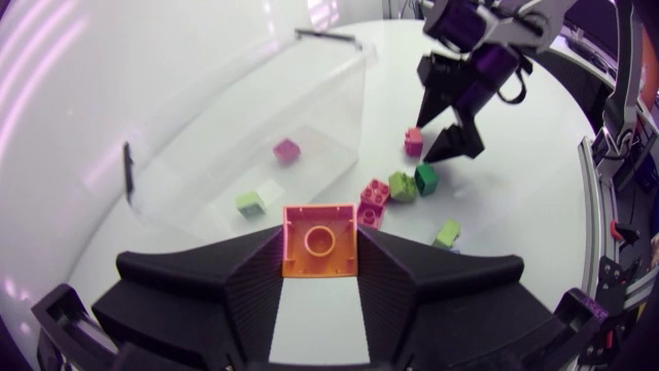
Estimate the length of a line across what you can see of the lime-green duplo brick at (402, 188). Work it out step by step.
Real span ≈ 3.6 cm
Endpoints: (402, 172), (402, 201)
Span in the image = 201 - 172 = 29 px
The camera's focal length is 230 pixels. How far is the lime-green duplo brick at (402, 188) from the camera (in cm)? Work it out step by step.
Depth = focal length · real span / span in the image = 230 · 3.6 / 29 = 28.6 cm
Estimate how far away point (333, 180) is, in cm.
33.7
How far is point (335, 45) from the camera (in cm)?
26.2
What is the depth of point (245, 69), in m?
0.299
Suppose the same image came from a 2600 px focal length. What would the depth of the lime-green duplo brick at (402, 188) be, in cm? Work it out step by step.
Depth = focal length · real span / span in the image = 2600 · 3.6 / 29 = 322.8 cm
